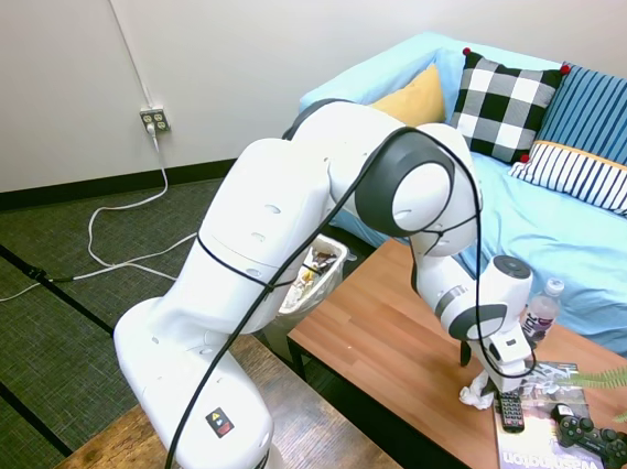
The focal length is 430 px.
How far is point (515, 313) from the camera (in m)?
0.766
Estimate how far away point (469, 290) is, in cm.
72.9
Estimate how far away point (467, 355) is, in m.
0.963
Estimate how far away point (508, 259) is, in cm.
74.8
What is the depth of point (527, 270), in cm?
73.1
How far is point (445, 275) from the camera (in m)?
0.764
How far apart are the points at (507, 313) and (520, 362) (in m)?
0.132
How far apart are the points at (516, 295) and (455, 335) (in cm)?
12.5
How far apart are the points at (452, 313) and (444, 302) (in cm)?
2.5
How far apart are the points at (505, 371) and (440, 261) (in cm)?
23.8
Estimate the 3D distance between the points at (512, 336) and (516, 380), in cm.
8.4
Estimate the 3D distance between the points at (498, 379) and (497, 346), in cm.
8.3
